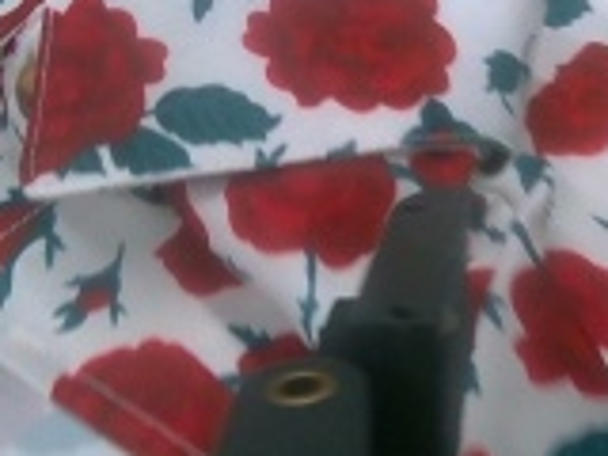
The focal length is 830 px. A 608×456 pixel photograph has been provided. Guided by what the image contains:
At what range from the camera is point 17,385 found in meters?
0.176

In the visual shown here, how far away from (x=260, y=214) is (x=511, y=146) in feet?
0.182

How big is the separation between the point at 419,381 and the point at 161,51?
4.96 inches

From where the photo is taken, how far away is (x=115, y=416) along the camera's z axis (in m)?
0.167

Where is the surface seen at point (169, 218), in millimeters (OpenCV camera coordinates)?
(-28, -2, 191)

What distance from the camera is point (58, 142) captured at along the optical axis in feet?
0.597

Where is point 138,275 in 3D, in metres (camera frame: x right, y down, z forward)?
(-0.033, 0.010, 0.185)

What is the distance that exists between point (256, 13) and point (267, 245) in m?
0.051

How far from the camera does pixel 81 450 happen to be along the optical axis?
6.46 inches

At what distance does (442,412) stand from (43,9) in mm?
147

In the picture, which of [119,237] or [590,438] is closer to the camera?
[590,438]

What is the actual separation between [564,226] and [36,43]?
0.393 ft

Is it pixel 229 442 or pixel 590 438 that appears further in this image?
pixel 590 438

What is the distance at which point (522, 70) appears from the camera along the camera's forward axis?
18.1cm

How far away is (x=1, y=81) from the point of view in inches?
8.37

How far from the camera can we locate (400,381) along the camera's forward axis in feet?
0.257

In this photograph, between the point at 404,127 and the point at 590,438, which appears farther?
the point at 404,127

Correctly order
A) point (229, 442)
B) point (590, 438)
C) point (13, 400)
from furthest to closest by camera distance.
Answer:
point (13, 400)
point (590, 438)
point (229, 442)

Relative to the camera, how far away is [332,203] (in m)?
0.177

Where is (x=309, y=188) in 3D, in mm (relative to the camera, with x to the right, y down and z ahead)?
(2, -8, 179)

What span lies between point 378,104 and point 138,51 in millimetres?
51

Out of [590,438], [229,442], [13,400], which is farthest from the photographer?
[13,400]

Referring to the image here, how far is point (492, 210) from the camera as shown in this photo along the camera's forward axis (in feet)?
0.563
